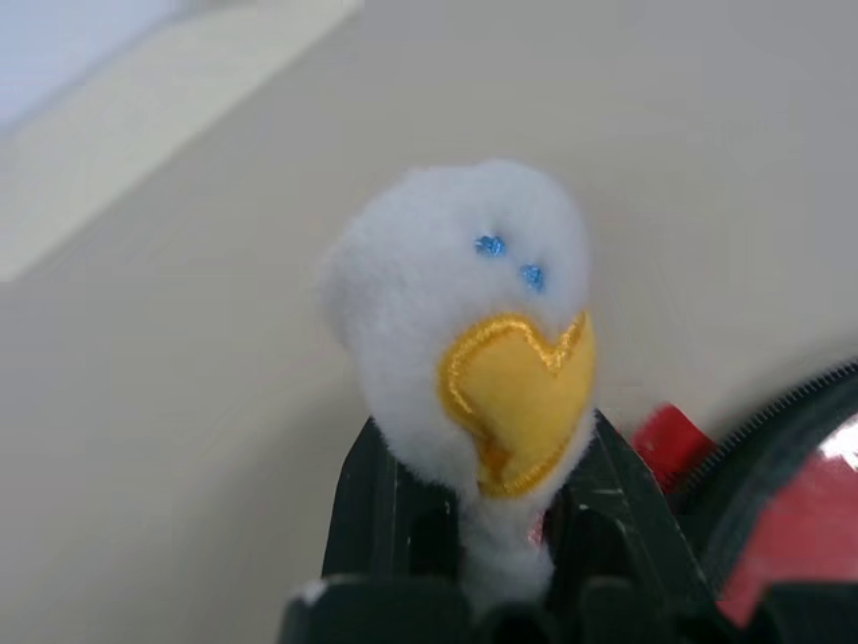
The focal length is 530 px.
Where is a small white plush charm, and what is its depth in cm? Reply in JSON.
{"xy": [453, 282], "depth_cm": 6.5}
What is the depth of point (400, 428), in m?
0.06
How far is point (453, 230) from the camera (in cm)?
6.8
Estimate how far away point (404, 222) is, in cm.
6.6
